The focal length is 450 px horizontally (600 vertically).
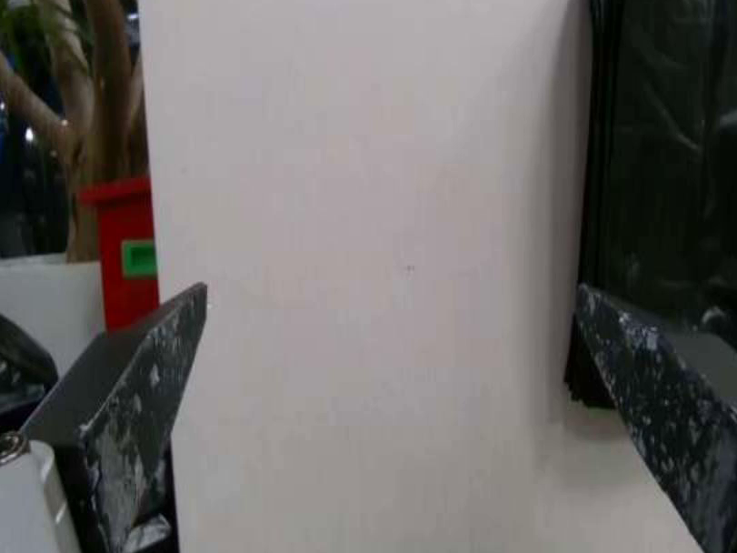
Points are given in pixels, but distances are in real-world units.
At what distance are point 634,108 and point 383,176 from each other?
0.218 m

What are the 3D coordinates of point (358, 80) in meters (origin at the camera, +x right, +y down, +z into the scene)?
(-0.011, -0.144, 0.441)

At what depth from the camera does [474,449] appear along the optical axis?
18.17 inches

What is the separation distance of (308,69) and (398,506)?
35.2 centimetres

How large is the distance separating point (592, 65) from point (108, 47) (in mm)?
761

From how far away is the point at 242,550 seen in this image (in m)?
0.491

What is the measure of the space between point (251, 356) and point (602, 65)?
1.270ft

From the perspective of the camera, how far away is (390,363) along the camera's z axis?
46.1cm

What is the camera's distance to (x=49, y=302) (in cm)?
69.6

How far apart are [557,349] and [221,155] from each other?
1.220ft

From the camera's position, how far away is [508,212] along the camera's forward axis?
439 millimetres

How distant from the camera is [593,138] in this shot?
1.255 feet

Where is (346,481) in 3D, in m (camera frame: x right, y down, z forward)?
(-0.024, 0.166, 0.475)

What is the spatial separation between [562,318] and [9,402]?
583 mm

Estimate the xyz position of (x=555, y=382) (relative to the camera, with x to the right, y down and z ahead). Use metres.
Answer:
(0.186, 0.080, 0.449)

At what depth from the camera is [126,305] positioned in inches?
24.92

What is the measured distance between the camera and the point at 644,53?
1.221 feet

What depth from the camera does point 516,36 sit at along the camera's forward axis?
1.393 ft
